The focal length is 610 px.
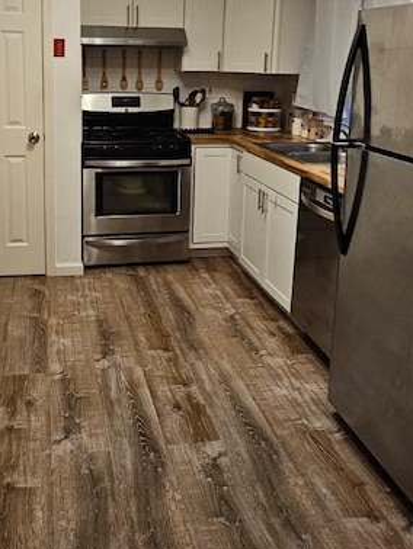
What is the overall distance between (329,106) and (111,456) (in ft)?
8.68

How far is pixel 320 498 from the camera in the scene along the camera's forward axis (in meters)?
2.29

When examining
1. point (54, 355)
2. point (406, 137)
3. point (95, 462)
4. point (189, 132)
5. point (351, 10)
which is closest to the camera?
point (406, 137)

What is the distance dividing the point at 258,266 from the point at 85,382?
150 cm

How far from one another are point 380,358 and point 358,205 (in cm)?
55

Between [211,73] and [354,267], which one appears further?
[211,73]

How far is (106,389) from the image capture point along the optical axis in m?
2.81

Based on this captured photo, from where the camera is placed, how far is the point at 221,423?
265 centimetres

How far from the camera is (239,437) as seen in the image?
2566 millimetres

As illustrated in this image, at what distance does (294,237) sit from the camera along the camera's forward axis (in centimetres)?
336

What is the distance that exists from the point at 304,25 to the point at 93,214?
78.2 inches

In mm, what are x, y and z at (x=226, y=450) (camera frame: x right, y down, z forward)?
(61, 655, 2485)

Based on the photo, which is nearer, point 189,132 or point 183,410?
point 183,410

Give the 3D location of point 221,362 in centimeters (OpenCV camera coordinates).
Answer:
(6, 41, 312)

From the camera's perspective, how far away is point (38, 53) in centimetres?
355

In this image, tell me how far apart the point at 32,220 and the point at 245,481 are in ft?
7.57

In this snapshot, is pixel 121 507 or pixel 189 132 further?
pixel 189 132

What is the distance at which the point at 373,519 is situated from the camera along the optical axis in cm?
222

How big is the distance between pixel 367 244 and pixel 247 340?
121cm

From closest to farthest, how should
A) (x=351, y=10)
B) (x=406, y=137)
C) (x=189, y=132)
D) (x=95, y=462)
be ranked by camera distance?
1. (x=406, y=137)
2. (x=95, y=462)
3. (x=351, y=10)
4. (x=189, y=132)

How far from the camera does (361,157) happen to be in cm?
225

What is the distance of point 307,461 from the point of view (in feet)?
8.12

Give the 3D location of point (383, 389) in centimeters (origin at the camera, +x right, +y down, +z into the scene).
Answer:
(60, 38, 230)
